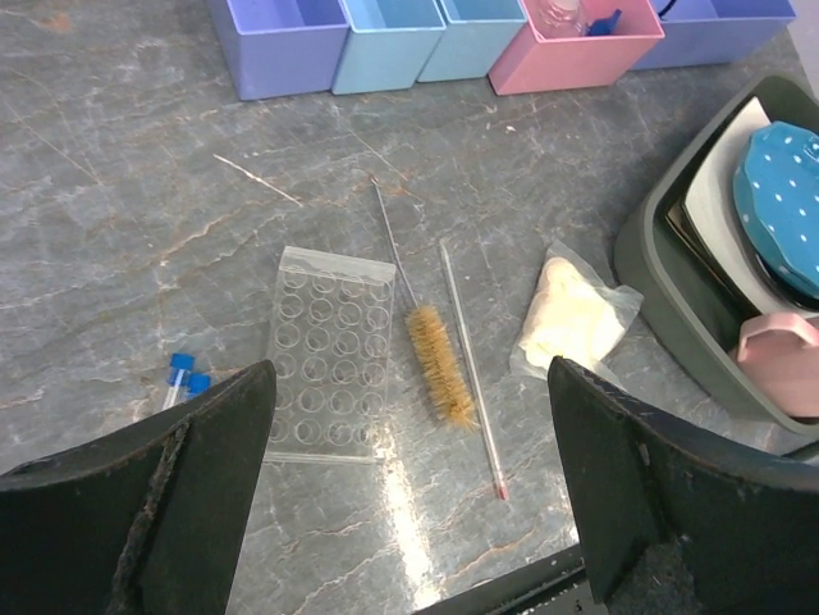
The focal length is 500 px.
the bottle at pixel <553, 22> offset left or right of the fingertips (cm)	right by 11.9
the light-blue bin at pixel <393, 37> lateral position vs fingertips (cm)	left by 1.4
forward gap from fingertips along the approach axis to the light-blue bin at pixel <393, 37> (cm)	29.0
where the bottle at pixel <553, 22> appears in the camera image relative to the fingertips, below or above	above
